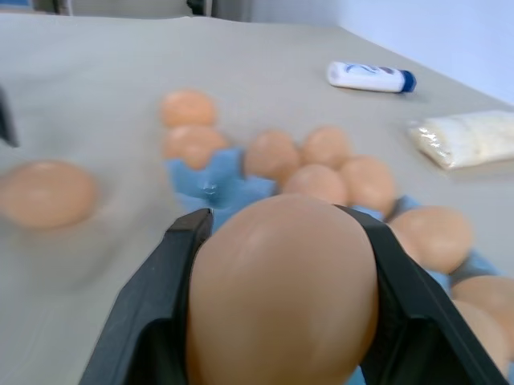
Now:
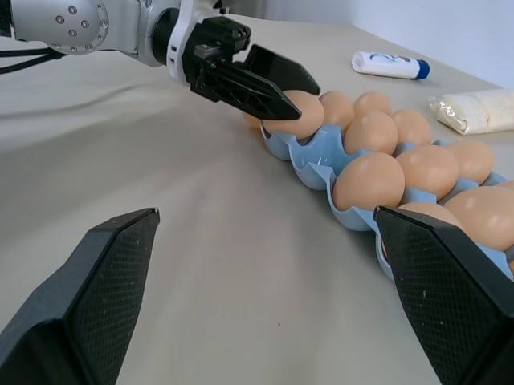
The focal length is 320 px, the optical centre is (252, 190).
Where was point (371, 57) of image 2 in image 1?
[348, 69]
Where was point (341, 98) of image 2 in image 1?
[280, 139]
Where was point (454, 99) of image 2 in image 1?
[437, 125]
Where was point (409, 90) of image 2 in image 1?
[392, 106]
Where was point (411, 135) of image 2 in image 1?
[367, 192]
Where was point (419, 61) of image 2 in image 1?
[404, 72]
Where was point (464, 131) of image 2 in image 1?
[449, 166]
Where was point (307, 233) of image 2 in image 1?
hidden
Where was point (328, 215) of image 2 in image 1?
hidden
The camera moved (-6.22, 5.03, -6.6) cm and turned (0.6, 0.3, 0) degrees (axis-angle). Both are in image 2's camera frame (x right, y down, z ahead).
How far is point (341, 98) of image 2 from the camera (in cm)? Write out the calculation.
Match in image 1: (280, 139)
Lens distortion: small
Corrected for the turn = (280, 139) rotated by (-0.6, -0.3, 0) degrees = (278, 142)
Disparity in x = 278 - 341 = -63 px
Pixels from centre = 278 - 252 = 26 px
Depth = (focal length · move right - pixels from centre · move ahead) / disparity = (320 · (-6.22) - 26 · (-6.6)) / (-63) = (-1990.4 - (-171.6)) / (-63) = -1818.8 / (-63) = 28.9 cm
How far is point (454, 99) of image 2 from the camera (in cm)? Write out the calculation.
Match in image 1: (437, 125)
Lens distortion: small
Corrected for the turn = (437, 125) rotated by (-0.6, -0.3, 0) degrees = (434, 129)
Disparity in y = 129 - 99 = 30 px
Pixels from centre = 129 - 190 = -61 px
Depth = (focal length · move down - pixels from centre · move ahead) / disparity = (320 · 5.03 - (-61) · (-6.6)) / 30 = (1609.6 - 402.6) / 30 = 1207 / 30 = 40.2 cm
